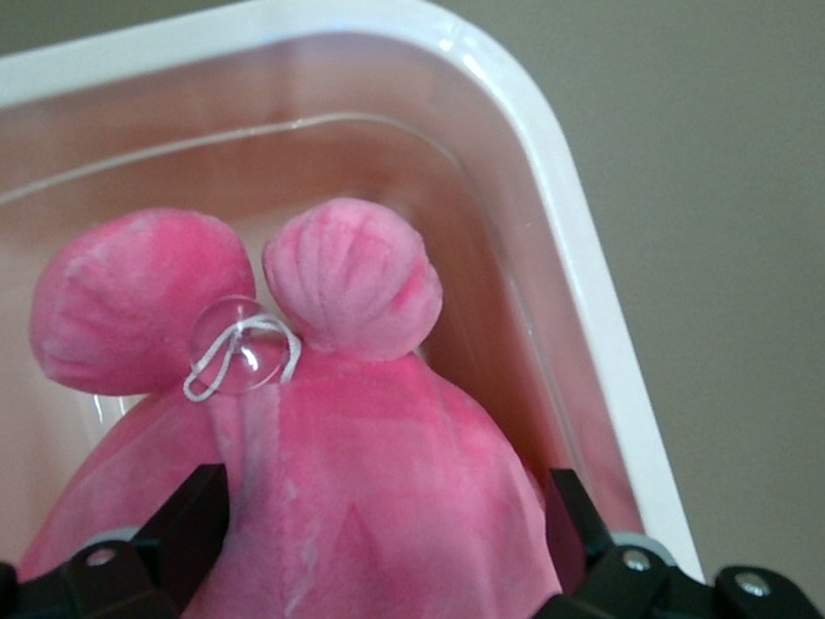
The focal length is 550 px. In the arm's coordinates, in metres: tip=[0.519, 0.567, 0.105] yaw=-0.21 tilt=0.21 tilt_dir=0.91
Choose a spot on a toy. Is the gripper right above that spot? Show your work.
Toy: pixel (385, 522)
Going straight down, the gripper lands at: (392, 482)
Offset right in the image ≈ -0.003 m
Offset up in the image ≈ -0.006 m
Image right, in the arm's axes = (cos(yaw), sin(yaw)) = (cos(-0.21), sin(-0.21)) = (0.978, -0.208)
Image up, in the arm's axes = (-sin(yaw), cos(yaw)) = (0.208, 0.978)
Move = offset right × image right + offset up × image up = -0.003 × (0.978, -0.208) + (-0.006) × (0.208, 0.978) = (-0.004, -0.005) m
Goal = tip + move = (0.519, 0.567) + (-0.004, -0.005) = (0.515, 0.562) m
Length of the move = √((-0.004)² + (-0.005)²) = 0.006 m
Lined up (within 0.02 m)? 0.006 < 0.02, so yes
